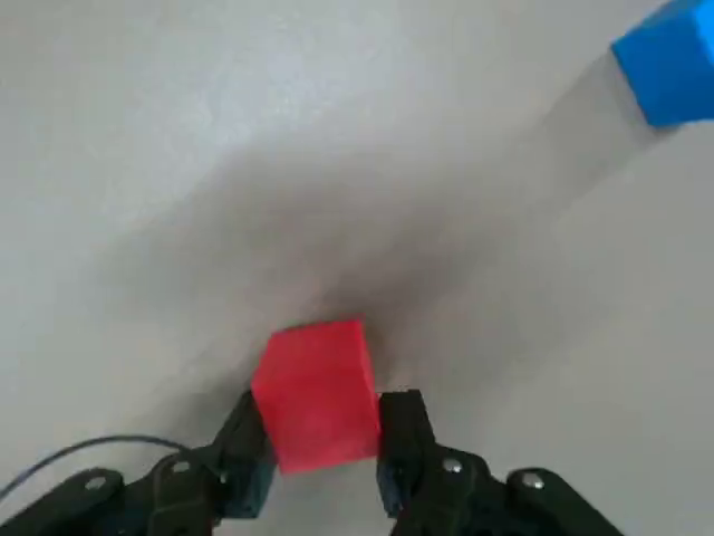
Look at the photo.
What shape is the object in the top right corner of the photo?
Like a cube

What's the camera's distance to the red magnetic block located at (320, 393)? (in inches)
4.7 inches

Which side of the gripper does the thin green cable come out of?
The thin cable is dark rather than green, and it is on the left side.

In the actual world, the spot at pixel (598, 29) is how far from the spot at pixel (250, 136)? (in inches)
5.1 inches

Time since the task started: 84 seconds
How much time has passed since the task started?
84 seconds have passed since the task started.

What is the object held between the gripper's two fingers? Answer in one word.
Block

